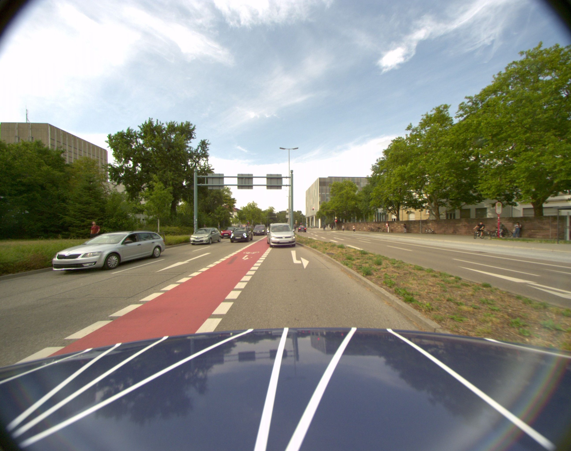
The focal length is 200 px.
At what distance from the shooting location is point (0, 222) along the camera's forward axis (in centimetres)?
2020

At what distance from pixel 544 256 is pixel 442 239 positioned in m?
10.6

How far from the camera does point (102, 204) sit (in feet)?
71.0

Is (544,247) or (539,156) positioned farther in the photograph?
(539,156)

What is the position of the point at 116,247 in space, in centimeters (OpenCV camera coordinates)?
(-694, 80, 818)

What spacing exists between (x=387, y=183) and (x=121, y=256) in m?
33.8

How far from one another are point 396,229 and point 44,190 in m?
53.0

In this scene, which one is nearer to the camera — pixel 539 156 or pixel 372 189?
pixel 539 156

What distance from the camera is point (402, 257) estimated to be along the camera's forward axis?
32.8ft

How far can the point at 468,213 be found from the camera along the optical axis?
114ft

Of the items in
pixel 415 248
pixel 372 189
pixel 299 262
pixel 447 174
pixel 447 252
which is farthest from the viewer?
pixel 372 189

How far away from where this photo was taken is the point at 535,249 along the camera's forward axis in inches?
497

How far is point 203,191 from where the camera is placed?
36827 millimetres

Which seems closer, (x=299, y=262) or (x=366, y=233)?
(x=299, y=262)

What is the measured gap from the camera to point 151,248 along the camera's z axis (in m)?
10.1

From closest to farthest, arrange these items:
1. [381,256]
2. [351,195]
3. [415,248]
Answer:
[381,256] → [415,248] → [351,195]

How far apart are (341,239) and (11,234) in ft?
112

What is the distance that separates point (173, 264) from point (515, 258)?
58.2 ft

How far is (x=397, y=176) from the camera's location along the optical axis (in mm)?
25902

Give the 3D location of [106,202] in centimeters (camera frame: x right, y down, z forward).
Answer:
(-2050, -286, 2285)

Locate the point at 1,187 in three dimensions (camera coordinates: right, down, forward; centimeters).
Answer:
(-2709, -387, 1908)

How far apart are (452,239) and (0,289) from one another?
29.6 metres

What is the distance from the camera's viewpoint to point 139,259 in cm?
926
